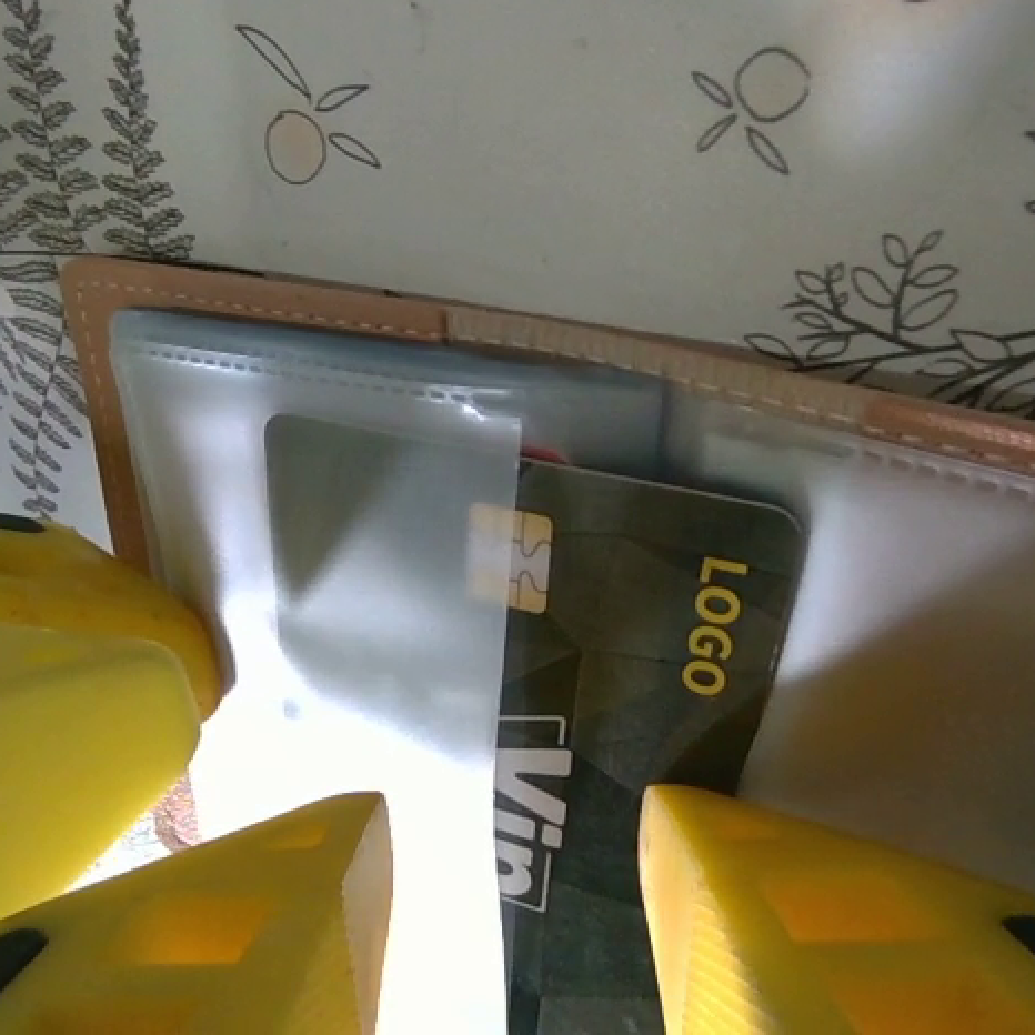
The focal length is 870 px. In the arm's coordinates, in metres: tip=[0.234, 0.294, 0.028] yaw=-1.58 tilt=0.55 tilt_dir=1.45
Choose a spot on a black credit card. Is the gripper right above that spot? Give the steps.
Black credit card: pixel (682, 614)
Where the gripper would land: (567, 774)
Gap right in the picture ≈ 0.013 m
Gap up in the picture ≈ 0.025 m
Picture right, in the arm's axes = (cos(yaw), sin(yaw)) = (cos(-1.58), sin(-1.58)) = (-0.009, -1.000)
Picture up, in the arm's axes = (-sin(yaw), cos(yaw)) = (1.000, -0.009)
Move = gap right × picture right + gap up × picture up = 0.013 × (-0.009, -1.000) + 0.025 × (1.000, -0.009) = (0.025, -0.013) m
Target = tip + move = (0.234, 0.294) + (0.025, -0.013) = (0.259, 0.281) m
Length of the move = √(0.025² + (-0.013)²) = 0.028 m
Lined up (within 0.02 m)? 0.028 ≥ 0.02, so no
